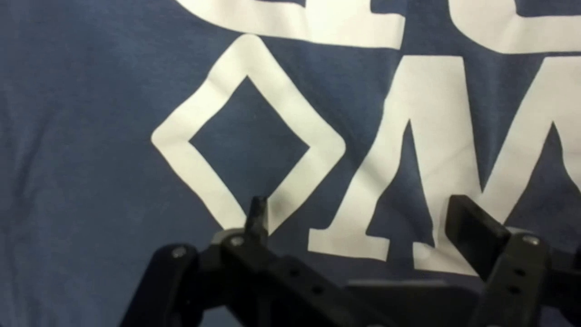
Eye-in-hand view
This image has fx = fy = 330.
Camera-to-spot at pixel <493, 296> range?
A. 3in
B. 9in
C. 5in
A

depth from camera for the spot at pixel <306, 85>
A. 6in
B. 4in
A

Which one's nearer, the spot at pixel <472, 234> or the spot at pixel <265, 180>?
A. the spot at pixel <472, 234>
B. the spot at pixel <265, 180>
A

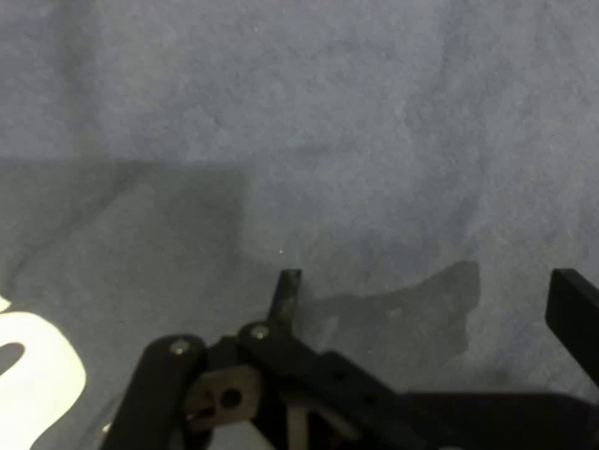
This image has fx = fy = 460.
Camera-to-spot at pixel <395, 40> range?
A. 15in
B. 7in
B

depth from camera for the spot at pixel <235, 297>
A. 7in
B. 16in
A

Which one's nearer, the spot at pixel <216, 172> or the spot at pixel <251, 344>?
A. the spot at pixel <251, 344>
B. the spot at pixel <216, 172>
A

